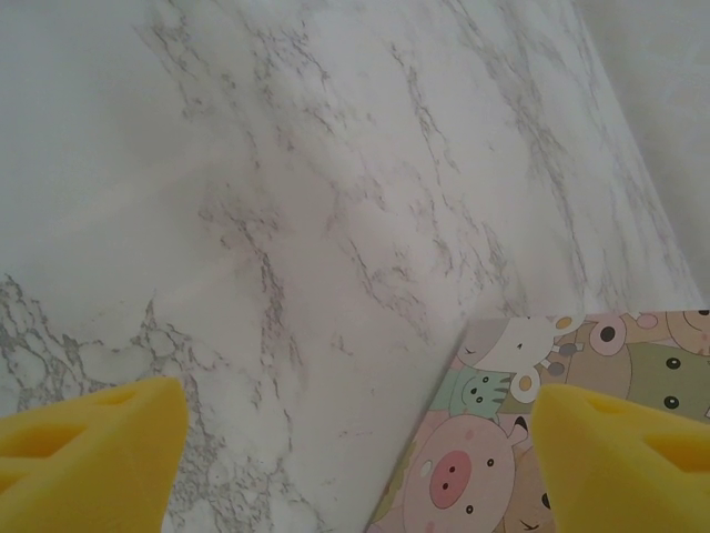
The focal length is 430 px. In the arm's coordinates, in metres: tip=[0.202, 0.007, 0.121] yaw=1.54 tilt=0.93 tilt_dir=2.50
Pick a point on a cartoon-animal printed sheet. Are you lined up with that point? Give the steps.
Cartoon-animal printed sheet: at (488, 453)
Where the gripper would land if lowered straight down: (196, 377)
Error right in the picture ≈ 0.126 m
Error up in the picture ≈ -0.036 m
Picture right, in the arm's axes = (cos(yaw), sin(yaw)) = (cos(1.54), sin(1.54)) = (0.031, 1.000)
Picture up, in the arm's axes = (-sin(yaw), cos(yaw)) = (-1.000, 0.031)
Move = error right * picture right + error up * picture up = 0.126 * (0.031, 1.000) + (-0.036) * (-1.000, 0.031) = (0.040, 0.125) m
Target = tip + move = (0.202, 0.007) + (0.040, 0.125) = (0.242, 0.132) m
Length of the move = sqrt(0.040^2 + 0.125^2) = 0.131 m
Lined up (within 0.02 m)? 0.131 >= 0.02, so no
